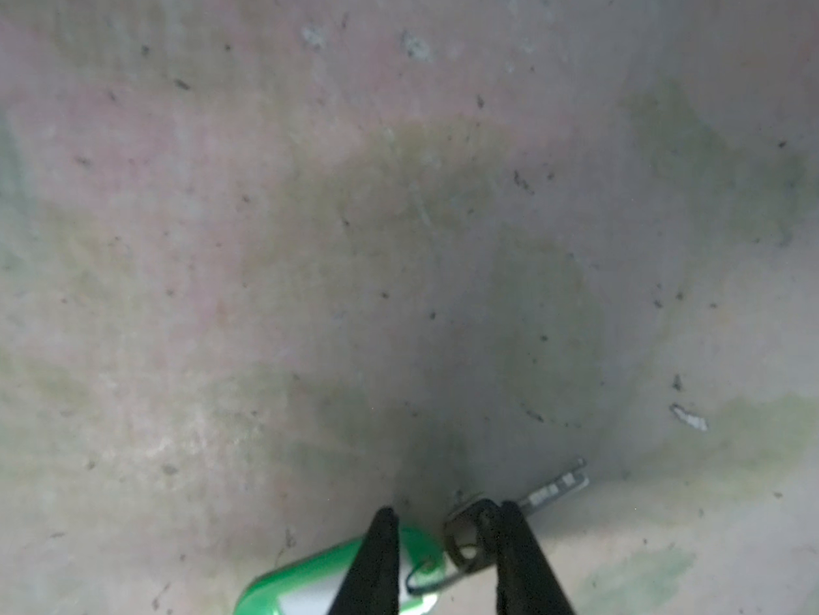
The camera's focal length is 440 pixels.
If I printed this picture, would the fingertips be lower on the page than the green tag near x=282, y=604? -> No.
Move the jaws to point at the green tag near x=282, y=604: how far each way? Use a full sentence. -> Pointing the fingers straight at the green tag near x=282, y=604 calls for a shift of 3.5 centimeters left and 1.7 centimeters down.
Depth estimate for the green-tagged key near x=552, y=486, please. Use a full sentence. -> The distance between the lens and the green-tagged key near x=552, y=486 is 10.4 centimeters.
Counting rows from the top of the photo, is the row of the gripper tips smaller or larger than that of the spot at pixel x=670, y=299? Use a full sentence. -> The row number is larger for the gripper tips.
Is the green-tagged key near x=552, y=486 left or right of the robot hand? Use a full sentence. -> Relative to my fingers, the green-tagged key near x=552, y=486 is on my right.
